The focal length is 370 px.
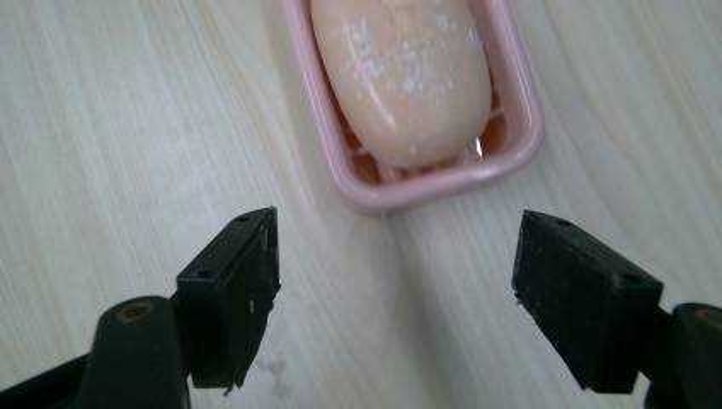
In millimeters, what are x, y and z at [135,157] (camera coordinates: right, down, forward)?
(-106, -22, 173)

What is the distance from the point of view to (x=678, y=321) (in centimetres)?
6.1

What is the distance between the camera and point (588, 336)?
7.0 centimetres

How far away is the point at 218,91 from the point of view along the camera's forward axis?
17.6 cm

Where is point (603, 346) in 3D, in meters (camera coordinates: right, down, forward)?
(0.044, 0.026, 0.066)

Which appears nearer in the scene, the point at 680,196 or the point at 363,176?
the point at 363,176

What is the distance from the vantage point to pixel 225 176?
17.3 cm

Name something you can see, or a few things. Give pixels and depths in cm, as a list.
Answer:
- soap (401, 77): 12.9 cm
- dish (509, 128): 14.9 cm

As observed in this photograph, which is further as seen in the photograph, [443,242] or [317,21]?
[443,242]

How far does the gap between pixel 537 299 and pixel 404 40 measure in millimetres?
95

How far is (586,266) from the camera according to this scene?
0.234 feet

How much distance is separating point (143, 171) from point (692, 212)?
255 mm

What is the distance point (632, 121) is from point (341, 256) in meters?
0.151

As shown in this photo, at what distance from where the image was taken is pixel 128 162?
173mm

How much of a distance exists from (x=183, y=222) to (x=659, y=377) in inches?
6.81

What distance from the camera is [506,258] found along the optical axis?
0.170 metres

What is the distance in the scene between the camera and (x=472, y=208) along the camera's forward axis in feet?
0.560
